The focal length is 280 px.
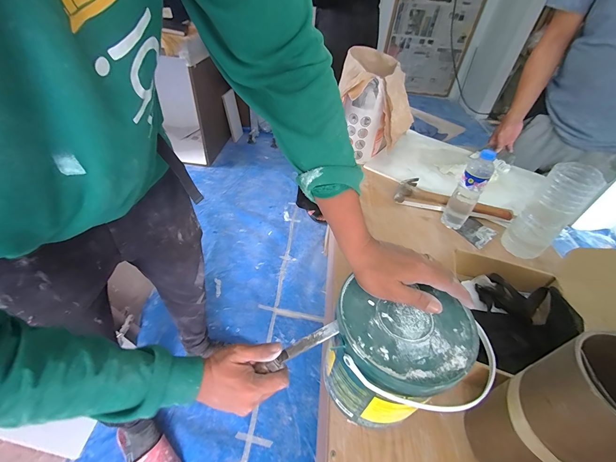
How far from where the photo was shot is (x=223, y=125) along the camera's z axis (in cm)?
220.9

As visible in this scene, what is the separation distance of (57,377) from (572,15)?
1.37 m

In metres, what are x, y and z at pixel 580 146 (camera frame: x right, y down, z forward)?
(0.892, -0.277, 0.919)

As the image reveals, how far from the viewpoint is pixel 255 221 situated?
163.8 centimetres

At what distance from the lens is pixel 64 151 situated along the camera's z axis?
25.2 centimetres

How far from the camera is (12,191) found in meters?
0.22

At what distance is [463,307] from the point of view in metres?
0.37

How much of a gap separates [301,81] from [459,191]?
57.9 centimetres

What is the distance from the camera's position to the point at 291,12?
0.906 ft

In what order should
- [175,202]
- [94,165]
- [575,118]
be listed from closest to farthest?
[94,165]
[175,202]
[575,118]

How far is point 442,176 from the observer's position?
3.152 feet

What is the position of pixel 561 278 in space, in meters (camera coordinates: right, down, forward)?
(0.540, 0.101, 0.598)

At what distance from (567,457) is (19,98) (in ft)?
1.90

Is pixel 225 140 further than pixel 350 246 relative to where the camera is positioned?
Yes

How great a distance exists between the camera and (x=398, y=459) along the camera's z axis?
0.41 m

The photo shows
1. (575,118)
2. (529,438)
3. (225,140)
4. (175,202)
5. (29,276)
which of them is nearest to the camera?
(529,438)

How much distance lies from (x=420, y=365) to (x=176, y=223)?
1.788ft

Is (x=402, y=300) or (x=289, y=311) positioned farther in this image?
(x=289, y=311)

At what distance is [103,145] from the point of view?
0.25 metres

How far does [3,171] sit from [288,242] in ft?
4.45

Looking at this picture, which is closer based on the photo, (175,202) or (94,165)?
(94,165)

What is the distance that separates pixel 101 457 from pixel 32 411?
0.82 m

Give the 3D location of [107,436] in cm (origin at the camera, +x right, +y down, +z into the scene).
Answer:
(-62.6, 64.3, 87.7)
